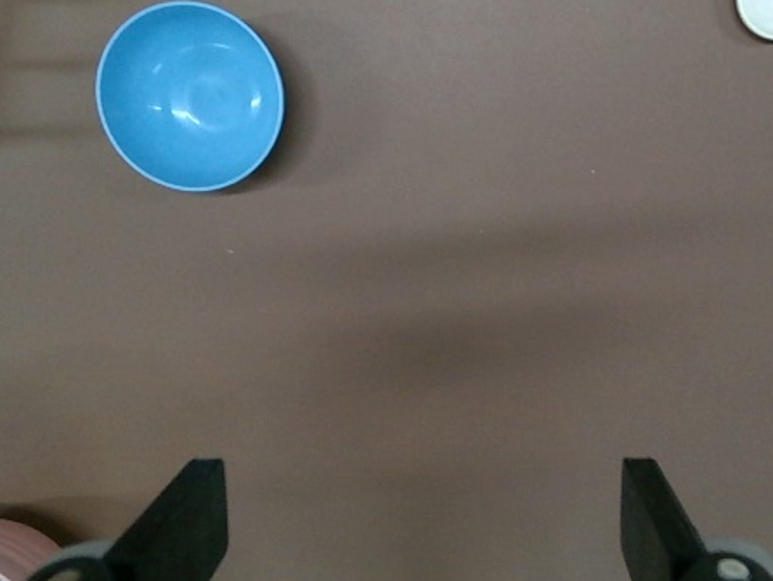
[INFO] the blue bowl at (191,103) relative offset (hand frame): 204 mm to the left; 120 mm up; 365 mm forward.
